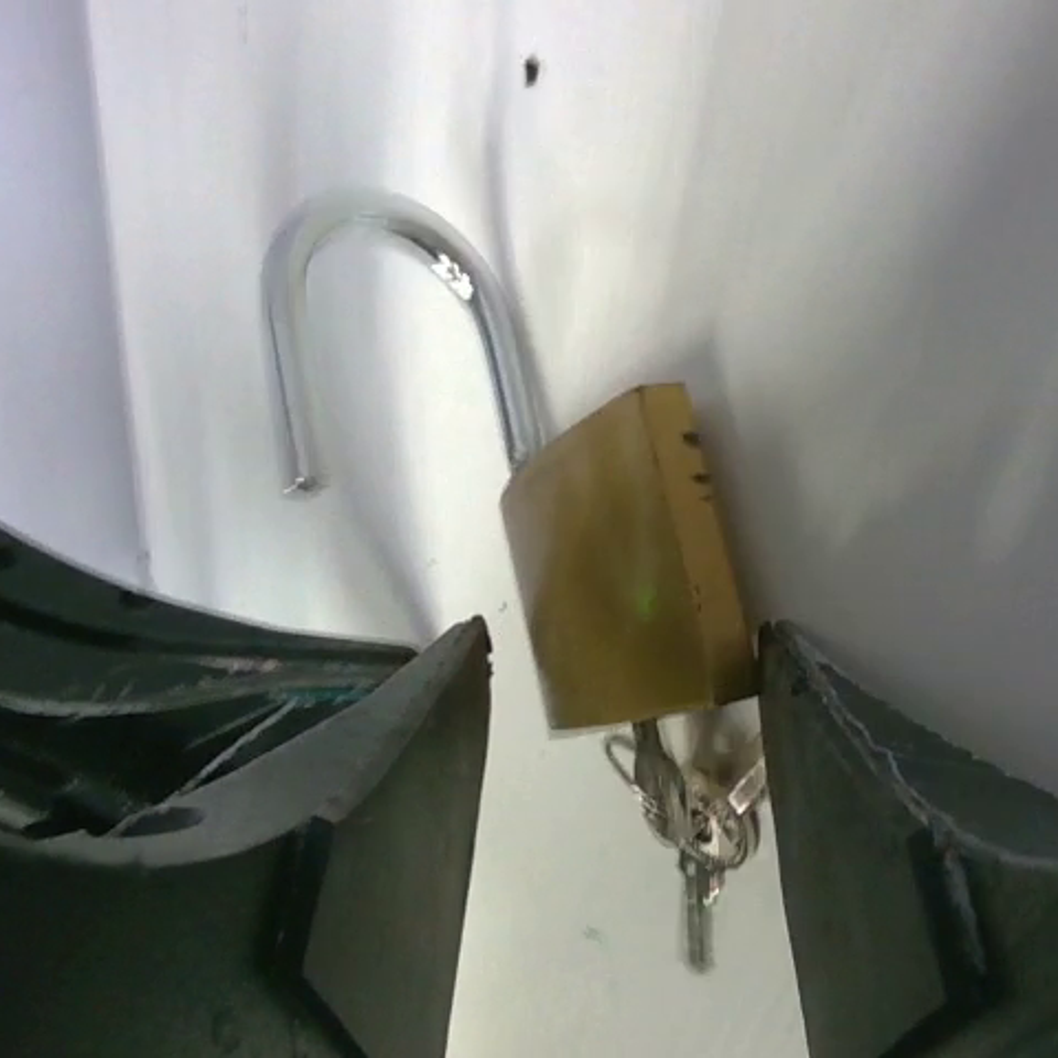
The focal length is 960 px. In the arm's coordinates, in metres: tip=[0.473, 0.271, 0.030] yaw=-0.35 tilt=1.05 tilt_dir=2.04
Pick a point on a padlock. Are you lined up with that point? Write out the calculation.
Padlock: pixel (642, 644)
Going straight down, the gripper lands at: (662, 628)
Gap right in the image ≈ -0.005 m
Gap up in the image ≈ -0.004 m
Image right, in the arm's axes = (cos(yaw), sin(yaw)) = (cos(-0.35), sin(-0.35)) = (0.939, -0.343)
Image up, in the arm's axes = (-sin(yaw), cos(yaw)) = (0.343, 0.939)
Move = gap right · image right + gap up · image up = -0.005 · (0.939, -0.343) + (-0.004) · (0.343, 0.939) = (-0.006, -0.002) m
Goal = tip + move = (0.473, 0.271) + (-0.006, -0.002) = (0.467, 0.269) m
Distance to move = √((-0.006)² + (-0.002)²) = 0.006 m
Lined up (within 0.02 m)? 0.006 < 0.02, so yes
